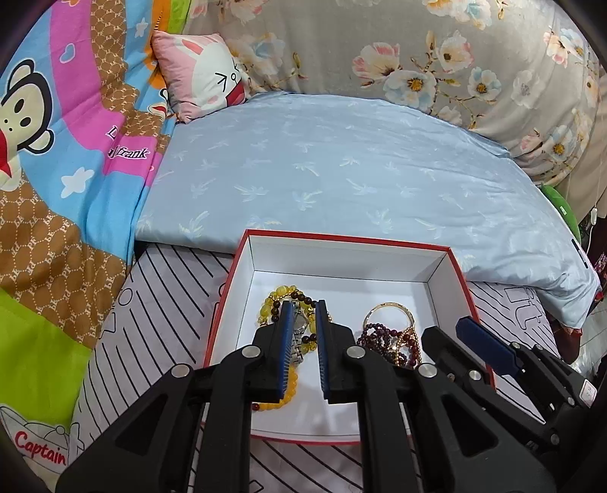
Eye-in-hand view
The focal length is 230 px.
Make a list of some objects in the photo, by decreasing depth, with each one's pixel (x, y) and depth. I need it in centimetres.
1. pink rabbit cushion: [202, 77]; 53.4 cm
2. white box: [353, 275]; 27.0 cm

